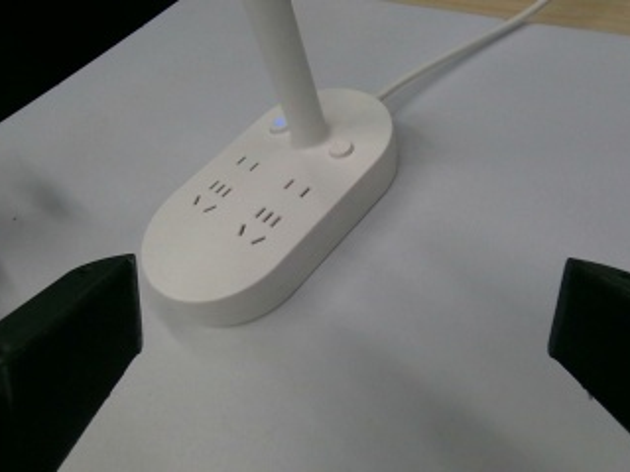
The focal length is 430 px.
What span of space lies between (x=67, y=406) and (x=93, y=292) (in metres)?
0.02

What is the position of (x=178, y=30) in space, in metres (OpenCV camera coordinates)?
(-0.160, -0.241, 0.492)

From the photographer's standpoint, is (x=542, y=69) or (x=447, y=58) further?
(x=447, y=58)

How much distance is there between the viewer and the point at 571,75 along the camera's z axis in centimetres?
28.4

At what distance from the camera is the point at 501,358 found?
0.629ft

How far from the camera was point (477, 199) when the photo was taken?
24.6cm

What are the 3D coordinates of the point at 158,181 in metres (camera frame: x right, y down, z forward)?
(-0.122, -0.042, 0.330)

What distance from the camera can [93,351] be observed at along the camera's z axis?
2.92 inches

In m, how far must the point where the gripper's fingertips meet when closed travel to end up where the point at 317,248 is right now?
0.12

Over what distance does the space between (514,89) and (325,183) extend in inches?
6.09

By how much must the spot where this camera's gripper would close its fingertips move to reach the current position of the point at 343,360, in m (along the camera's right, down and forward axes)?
(0.009, 0.055, 0.097)

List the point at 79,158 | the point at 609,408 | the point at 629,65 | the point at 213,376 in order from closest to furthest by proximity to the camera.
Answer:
the point at 609,408, the point at 213,376, the point at 629,65, the point at 79,158

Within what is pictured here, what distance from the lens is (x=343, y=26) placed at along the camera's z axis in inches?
15.66

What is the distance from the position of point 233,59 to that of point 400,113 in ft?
0.64

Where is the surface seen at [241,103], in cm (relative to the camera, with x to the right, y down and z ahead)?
(-6.4, -11.4, 36.6)

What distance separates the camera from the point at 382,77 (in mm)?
336

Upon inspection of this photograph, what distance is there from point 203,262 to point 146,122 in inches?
8.63

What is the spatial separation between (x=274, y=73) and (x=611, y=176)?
0.614 feet

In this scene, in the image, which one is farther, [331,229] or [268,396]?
[331,229]

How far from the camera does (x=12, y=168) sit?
1.316 ft

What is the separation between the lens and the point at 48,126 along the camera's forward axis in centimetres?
43.3

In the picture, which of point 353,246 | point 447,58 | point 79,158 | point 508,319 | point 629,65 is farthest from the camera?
point 79,158

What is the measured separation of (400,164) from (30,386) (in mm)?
248

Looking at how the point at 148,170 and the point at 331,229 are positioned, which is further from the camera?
the point at 148,170

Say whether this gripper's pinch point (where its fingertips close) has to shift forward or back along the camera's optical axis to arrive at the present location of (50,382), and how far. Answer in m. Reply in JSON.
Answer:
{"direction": "back", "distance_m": 0.049}

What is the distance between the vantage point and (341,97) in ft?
0.94

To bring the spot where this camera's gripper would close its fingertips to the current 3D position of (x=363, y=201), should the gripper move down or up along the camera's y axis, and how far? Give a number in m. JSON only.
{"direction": "up", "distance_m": 0.026}
